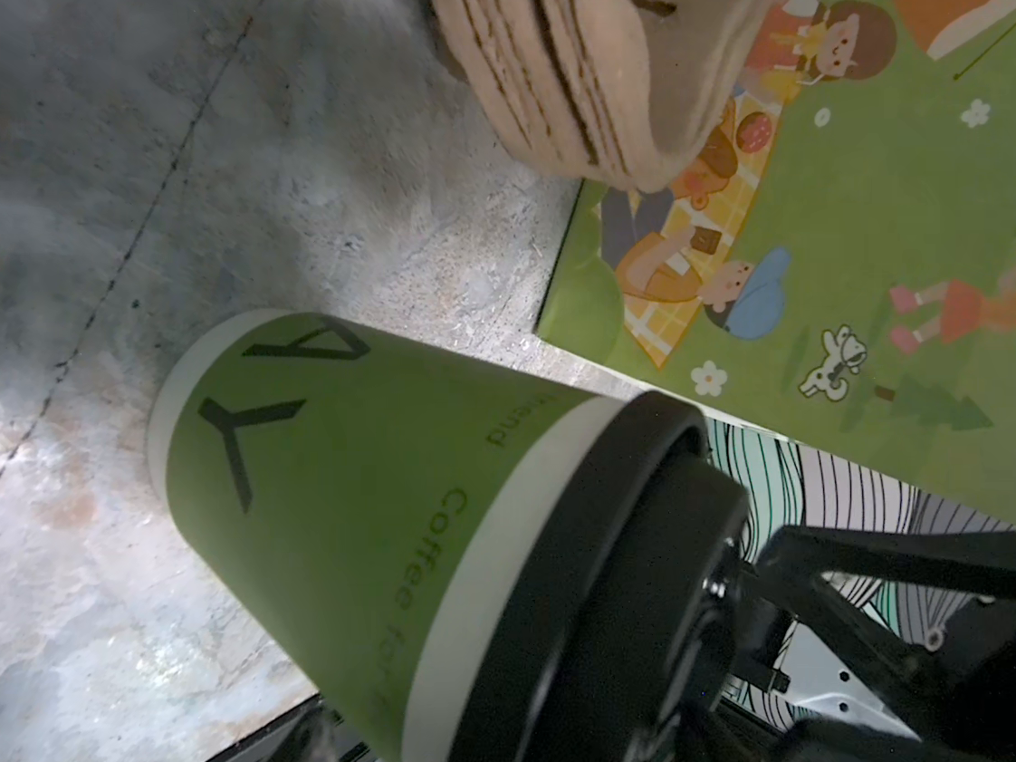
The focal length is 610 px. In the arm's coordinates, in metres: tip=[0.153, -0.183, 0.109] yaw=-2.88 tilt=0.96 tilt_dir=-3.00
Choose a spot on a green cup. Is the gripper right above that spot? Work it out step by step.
Green cup: at (329, 506)
Spot straight below the gripper: (250, 555)
Gap right in the picture ≈ 0.004 m
Gap up in the picture ≈ 0.021 m
Picture right, in the arm's axes = (cos(yaw), sin(yaw)) = (cos(-2.88), sin(-2.88)) = (-0.966, -0.259)
Picture up, in the arm's axes = (-sin(yaw), cos(yaw)) = (0.259, -0.966)
Move = gap right × picture right + gap up × picture up = 0.004 × (-0.966, -0.259) + 0.021 × (0.259, -0.966) = (0.002, -0.021) m
Target = tip + move = (0.153, -0.183) + (0.002, -0.021) = (0.155, -0.204) m
Distance to move = √(0.002² + (-0.021)²) = 0.021 m
Lined up (within 0.02 m)? 0.021 ≥ 0.02, so no
